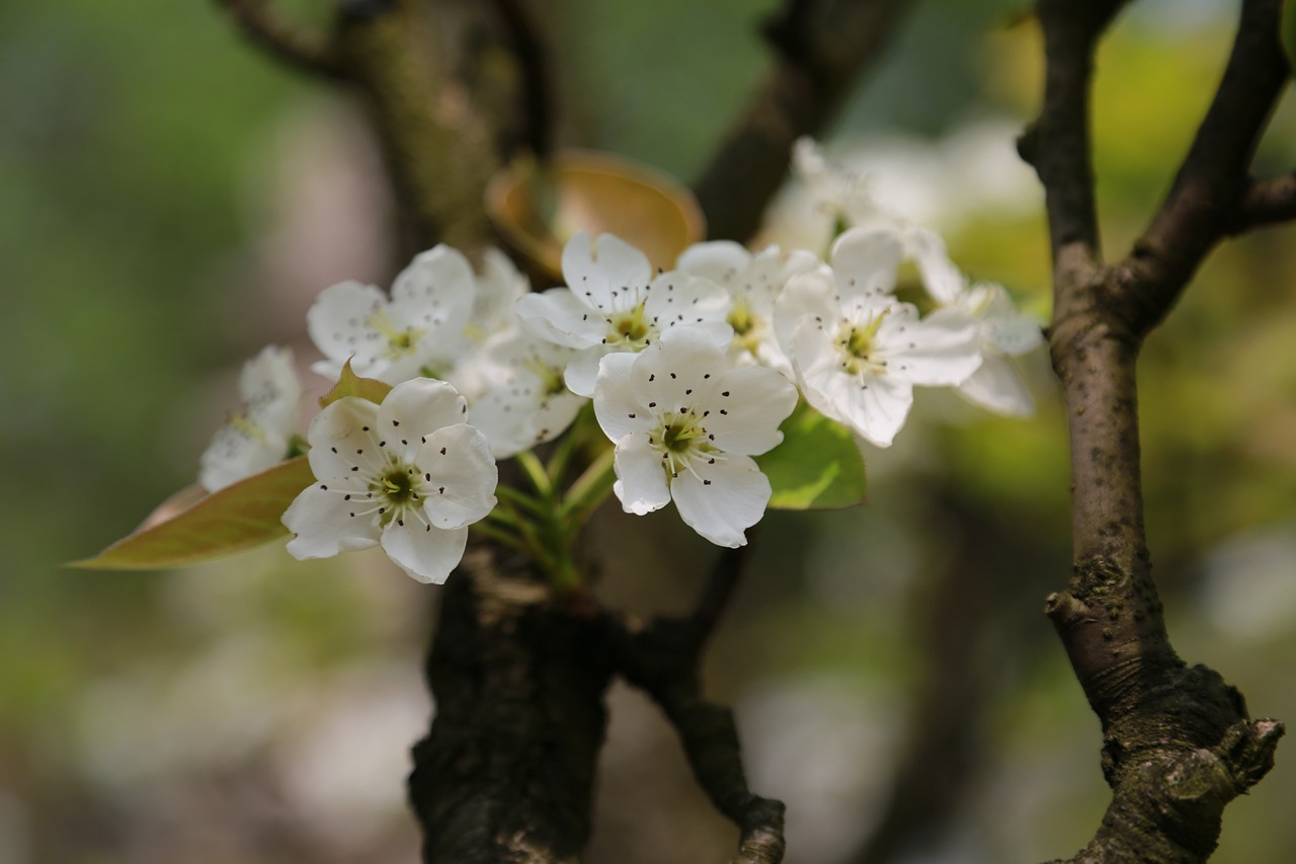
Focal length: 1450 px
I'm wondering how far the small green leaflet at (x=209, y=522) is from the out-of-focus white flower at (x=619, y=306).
roughly 7.3 cm
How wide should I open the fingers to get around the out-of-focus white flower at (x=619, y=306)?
roughly 3.3 cm
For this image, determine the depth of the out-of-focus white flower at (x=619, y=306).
roughly 22.9 cm
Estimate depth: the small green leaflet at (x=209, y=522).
roughly 22.8 cm
